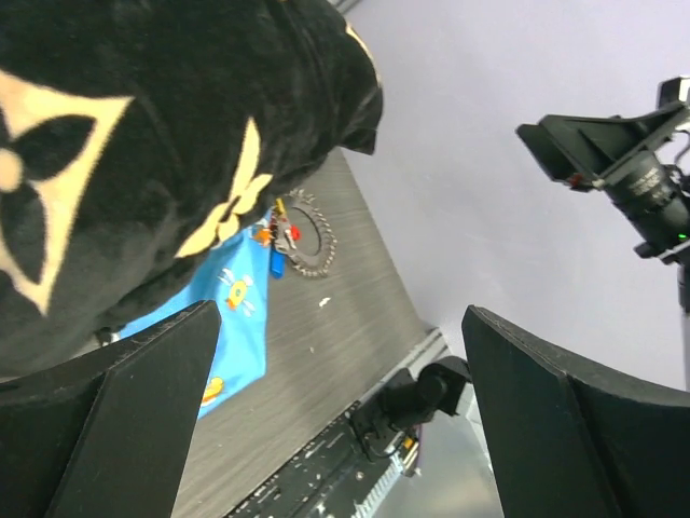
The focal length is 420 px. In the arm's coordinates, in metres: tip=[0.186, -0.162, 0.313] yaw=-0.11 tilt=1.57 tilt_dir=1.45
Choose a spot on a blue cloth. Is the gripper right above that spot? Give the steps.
Blue cloth: at (231, 277)
Spot straight below the gripper: (27, 455)
Error right in the picture ≈ 0.110 m
Error up in the picture ≈ 0.201 m
Picture right, in the arm's axes = (cos(yaw), sin(yaw)) = (cos(-0.11), sin(-0.11)) = (0.994, -0.110)
Picture up, in the arm's axes = (-sin(yaw), cos(yaw)) = (0.110, 0.994)
Move = error right × picture right + error up × picture up = 0.110 × (0.994, -0.110) + 0.201 × (0.110, 0.994) = (0.131, 0.188) m
Target = tip + move = (0.186, -0.162) + (0.131, 0.188) = (0.317, 0.026) m
Distance to move = √(0.131² + 0.188²) = 0.229 m
Lined up (within 0.02 m)? 0.229 ≥ 0.02, so no
